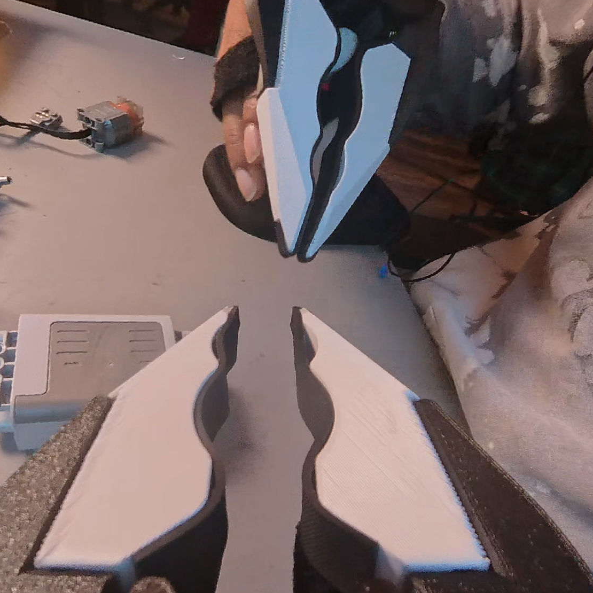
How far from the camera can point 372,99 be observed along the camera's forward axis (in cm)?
20.7

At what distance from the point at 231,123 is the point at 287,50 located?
0.152 feet

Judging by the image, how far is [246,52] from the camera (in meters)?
0.210

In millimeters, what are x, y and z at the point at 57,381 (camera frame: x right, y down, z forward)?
(-95, 35, 161)

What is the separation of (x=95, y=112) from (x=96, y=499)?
35.1 centimetres

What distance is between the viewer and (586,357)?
8.53 inches

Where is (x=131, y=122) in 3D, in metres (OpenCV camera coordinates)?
(-0.137, -0.137, 0.372)

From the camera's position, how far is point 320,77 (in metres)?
0.196

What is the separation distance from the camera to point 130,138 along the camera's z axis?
382mm

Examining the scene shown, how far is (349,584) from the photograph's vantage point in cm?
6.7

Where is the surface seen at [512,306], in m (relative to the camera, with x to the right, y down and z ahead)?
(0.133, 0.010, 0.278)

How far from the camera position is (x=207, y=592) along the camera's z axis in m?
0.147

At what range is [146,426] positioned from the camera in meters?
0.083

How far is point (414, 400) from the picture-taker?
0.095m
